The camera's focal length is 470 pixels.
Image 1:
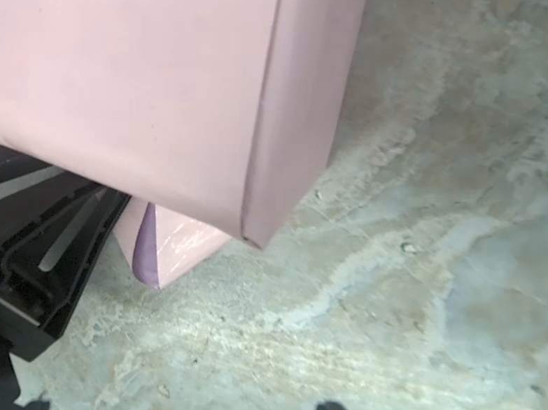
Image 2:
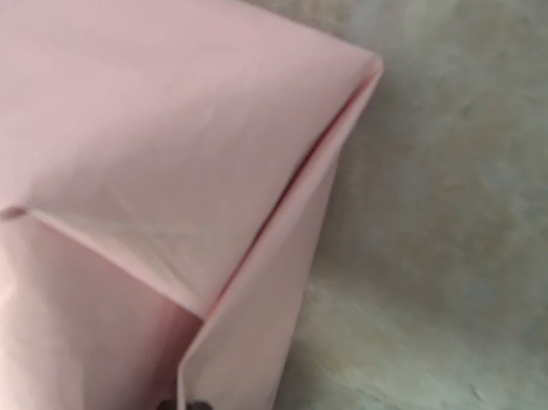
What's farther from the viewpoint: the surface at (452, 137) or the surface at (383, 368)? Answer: Of the surface at (452, 137) and the surface at (383, 368), the camera is farther from the surface at (383, 368).
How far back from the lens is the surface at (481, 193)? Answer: The estimated depth of the surface at (481, 193) from the camera is 94 mm.
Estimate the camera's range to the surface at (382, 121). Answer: In camera coordinates, the surface at (382, 121) has a depth of 103 mm.
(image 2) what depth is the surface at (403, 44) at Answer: The scene depth at the surface at (403, 44) is 94 mm.
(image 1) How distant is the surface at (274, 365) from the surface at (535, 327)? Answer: The distance of the surface at (535, 327) from the surface at (274, 365) is about 89 mm.
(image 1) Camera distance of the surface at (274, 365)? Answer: The surface at (274, 365) sits 196 mm from the camera.
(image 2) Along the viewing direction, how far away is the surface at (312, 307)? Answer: From the lens, the surface at (312, 307) is about 141 mm away.
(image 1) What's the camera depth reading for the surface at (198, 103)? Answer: The distance between the lens and the surface at (198, 103) is 112 mm.
